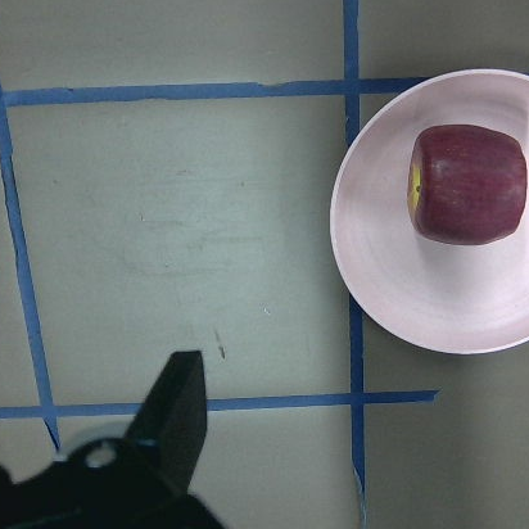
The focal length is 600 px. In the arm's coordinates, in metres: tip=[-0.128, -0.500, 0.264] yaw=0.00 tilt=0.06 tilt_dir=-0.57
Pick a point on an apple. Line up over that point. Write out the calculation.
Apple: at (468, 168)
Spot straight below the gripper: (348, 189)
Error right in the picture ≈ 0.067 m
Error up in the picture ≈ 0.020 m
Picture right, in the arm's axes = (cos(yaw), sin(yaw)) = (cos(0.00), sin(0.00)) = (1.000, 0.000)
Picture up, in the arm's axes = (-sin(yaw), cos(yaw)) = (0.000, 1.000)
Move = error right × picture right + error up × picture up = 0.067 × (1.000, 0.000) + 0.020 × (0.000, 1.000) = (0.067, 0.020) m
Target = tip + move = (-0.128, -0.500) + (0.067, 0.020) = (-0.061, -0.480) m
Length of the move = √(0.067² + 0.020²) = 0.070 m
Lined up before moving (within 0.02 m)? 0.070 ≥ 0.02, so no
